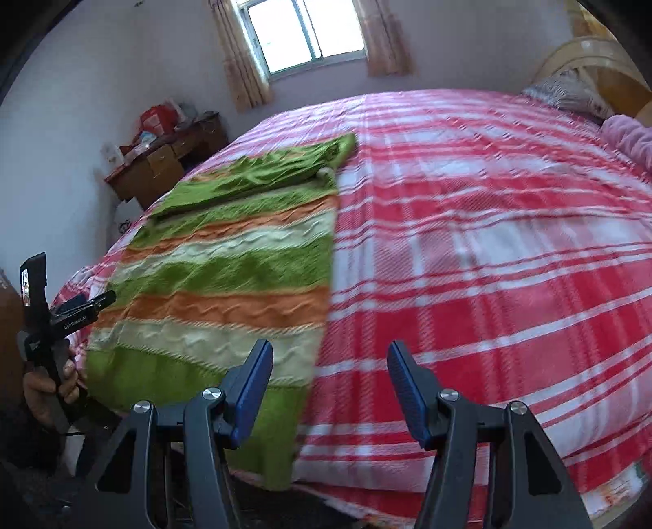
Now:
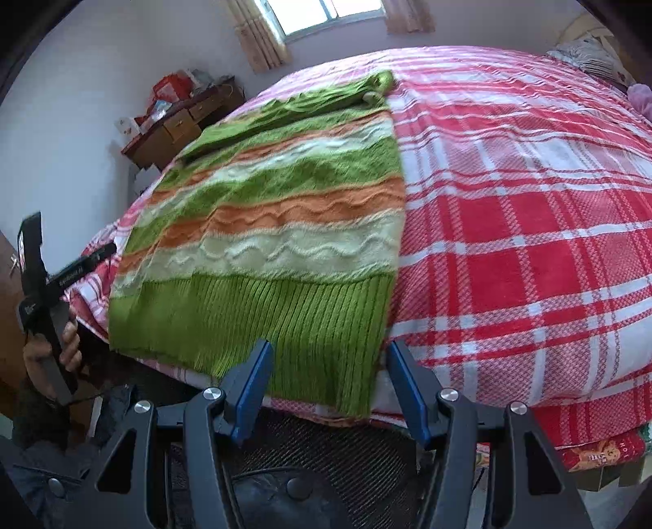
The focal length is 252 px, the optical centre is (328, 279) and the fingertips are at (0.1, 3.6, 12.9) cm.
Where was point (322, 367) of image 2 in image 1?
[253, 450]
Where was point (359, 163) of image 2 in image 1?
[295, 263]
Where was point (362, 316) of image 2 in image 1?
[279, 417]
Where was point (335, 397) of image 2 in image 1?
[263, 472]
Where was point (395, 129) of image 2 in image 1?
[337, 220]
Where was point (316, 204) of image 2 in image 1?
[254, 306]
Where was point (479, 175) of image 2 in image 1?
[405, 281]
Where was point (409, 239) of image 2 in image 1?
[326, 351]
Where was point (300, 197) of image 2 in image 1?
[242, 296]
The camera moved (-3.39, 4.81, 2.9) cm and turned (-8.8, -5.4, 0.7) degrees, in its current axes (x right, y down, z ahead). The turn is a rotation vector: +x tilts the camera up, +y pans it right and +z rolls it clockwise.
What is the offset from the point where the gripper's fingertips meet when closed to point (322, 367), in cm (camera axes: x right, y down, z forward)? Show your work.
In image 1: (253, 450)
Lens distortion: too large to triangulate
Estimated depth ≈ 13.4 cm
Right of the camera ≈ -0.3 cm
Down from the camera ≈ 4.9 cm
Offset = (right, down, depth) − fingertips = (-0.3, 4.9, 13.4) − (0.1, 3.6, 12.9) = (-0.4, 1.3, 0.5) cm
Between the fingers? maybe
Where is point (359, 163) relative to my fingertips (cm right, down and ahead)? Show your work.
In image 1: (295, 263)
Lens distortion: too large to triangulate
Estimated depth ≈ 18.9 cm
Right of the camera ≈ 2.6 cm
Down from the camera ≈ -9.6 cm
Offset = (right, down, depth) − fingertips = (2.6, -9.6, 18.9) − (0.1, 3.6, 12.9) = (2.5, -13.2, 6.0) cm
Between the fingers? no
